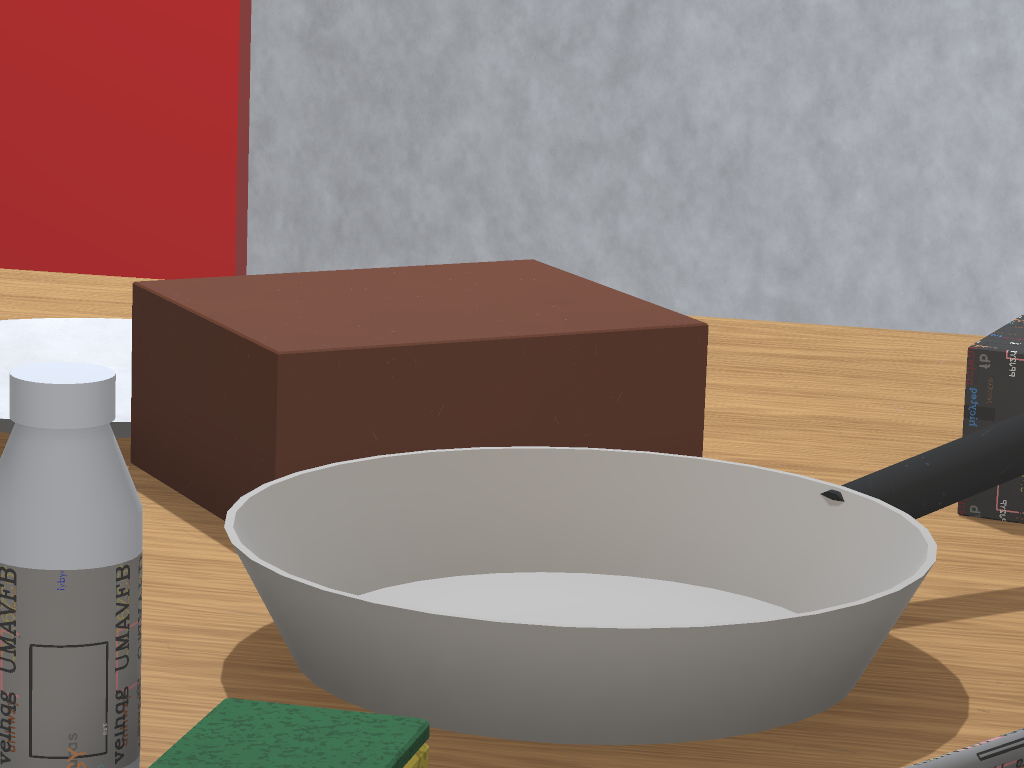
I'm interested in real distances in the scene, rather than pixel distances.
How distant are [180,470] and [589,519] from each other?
0.191 metres

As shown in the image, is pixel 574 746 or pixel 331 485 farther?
pixel 331 485

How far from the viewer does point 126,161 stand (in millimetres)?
2961

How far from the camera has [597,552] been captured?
1.249 metres

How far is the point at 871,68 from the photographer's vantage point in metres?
4.570

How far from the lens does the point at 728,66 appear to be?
475.7 cm

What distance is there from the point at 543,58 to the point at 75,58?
6.962 ft

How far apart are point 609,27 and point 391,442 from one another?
367.1 cm

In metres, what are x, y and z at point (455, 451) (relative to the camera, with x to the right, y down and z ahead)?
(-0.021, 0.025, 1.252)

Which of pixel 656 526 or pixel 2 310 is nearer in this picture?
pixel 656 526

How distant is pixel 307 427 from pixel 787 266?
3.487 metres

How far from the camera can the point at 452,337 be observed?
1297 millimetres

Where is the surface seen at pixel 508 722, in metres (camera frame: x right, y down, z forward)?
(-0.001, 0.106, 1.060)

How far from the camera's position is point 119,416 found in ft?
4.830

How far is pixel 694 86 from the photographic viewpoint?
4.808 metres

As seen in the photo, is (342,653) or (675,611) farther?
(675,611)

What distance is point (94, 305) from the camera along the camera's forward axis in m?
1.736
